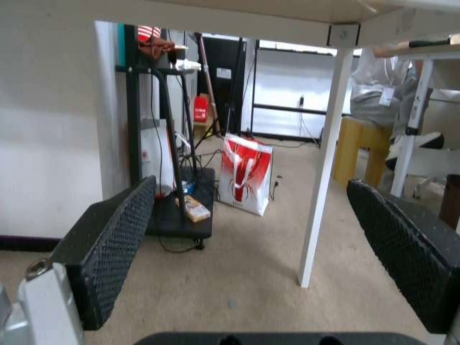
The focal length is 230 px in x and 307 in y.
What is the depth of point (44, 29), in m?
0.73
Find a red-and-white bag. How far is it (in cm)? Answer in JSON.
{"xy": [247, 158], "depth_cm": 129.2}
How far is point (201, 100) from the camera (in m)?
2.44
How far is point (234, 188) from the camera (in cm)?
134.4
